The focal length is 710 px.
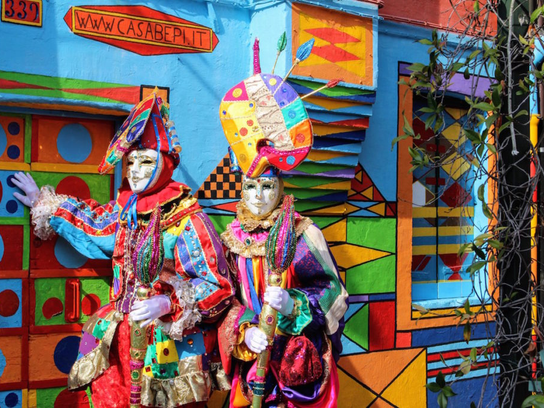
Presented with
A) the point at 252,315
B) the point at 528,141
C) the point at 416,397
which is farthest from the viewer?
the point at 416,397

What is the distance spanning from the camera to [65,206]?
407 cm

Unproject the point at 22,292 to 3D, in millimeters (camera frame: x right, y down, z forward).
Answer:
(-1451, 515, 4168)

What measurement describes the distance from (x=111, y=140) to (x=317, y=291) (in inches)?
60.6

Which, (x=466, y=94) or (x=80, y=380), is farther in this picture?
(x=466, y=94)

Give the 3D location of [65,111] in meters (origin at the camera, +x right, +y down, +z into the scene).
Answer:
(-1.24, -0.56, 4.30)

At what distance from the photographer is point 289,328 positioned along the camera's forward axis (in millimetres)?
3757

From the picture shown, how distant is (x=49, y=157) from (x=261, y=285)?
1.50 m

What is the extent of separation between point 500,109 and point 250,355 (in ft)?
5.84

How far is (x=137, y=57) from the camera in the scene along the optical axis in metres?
4.45

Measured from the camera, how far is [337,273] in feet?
13.3

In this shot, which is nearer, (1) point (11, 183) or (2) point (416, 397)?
(1) point (11, 183)

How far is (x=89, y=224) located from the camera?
4103mm

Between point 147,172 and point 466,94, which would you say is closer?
point 147,172

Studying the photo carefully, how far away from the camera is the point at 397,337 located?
5431 mm

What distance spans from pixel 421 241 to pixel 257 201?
2385mm

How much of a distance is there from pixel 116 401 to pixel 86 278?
86 centimetres

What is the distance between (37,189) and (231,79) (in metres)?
1.46

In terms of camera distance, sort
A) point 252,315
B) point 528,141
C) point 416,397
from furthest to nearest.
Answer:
point 416,397 → point 252,315 → point 528,141

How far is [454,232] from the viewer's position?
6082 millimetres

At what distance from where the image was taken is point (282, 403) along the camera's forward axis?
3886 mm

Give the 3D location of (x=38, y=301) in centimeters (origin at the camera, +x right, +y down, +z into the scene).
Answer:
(-138, 58, 422)

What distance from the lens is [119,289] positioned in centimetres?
393
